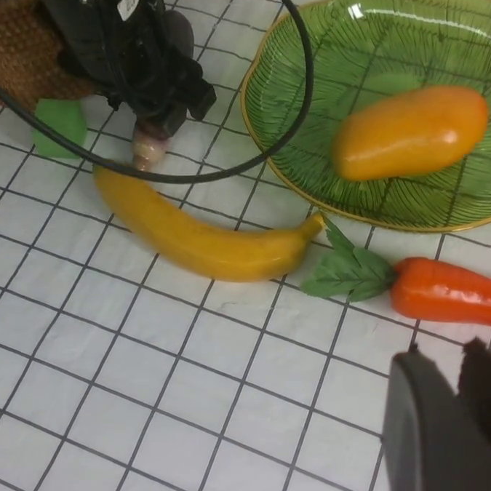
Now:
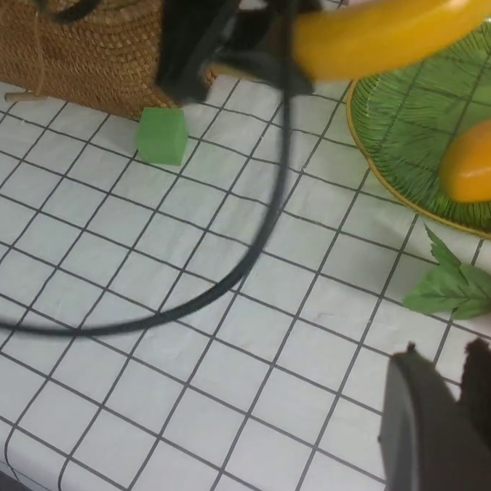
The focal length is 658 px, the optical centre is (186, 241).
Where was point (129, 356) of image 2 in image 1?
[30, 358]
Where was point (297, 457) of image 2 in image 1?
[204, 448]
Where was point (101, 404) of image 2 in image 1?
[2, 409]
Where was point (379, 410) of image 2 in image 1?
[283, 395]
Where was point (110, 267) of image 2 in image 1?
[8, 266]
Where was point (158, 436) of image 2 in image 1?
[62, 438]
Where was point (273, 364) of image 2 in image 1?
[178, 356]
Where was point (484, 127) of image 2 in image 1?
[373, 114]
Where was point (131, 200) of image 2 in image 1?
[29, 196]
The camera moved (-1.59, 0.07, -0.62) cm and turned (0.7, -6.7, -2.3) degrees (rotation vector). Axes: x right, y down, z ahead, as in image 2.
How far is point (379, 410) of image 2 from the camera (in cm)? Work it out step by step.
Same point in image 1: (283, 395)
Lens distortion: small
Without the rotation = (283, 395) rotated by (-0.7, 6.7, 2.3) degrees = (357, 413)
Disparity in x = 357 − 379 = -22 px
Pixels from centre = 357 − 186 = 171 px
Depth = (focal length × move right − pixels from centre × move ahead) ÷ disparity = (658 × (-1.59) − 171 × (-0.62)) ÷ (-22) = (-1046.22 − (-106.02)) ÷ (-22) = -940.2 ÷ (-22) = 42.7 cm
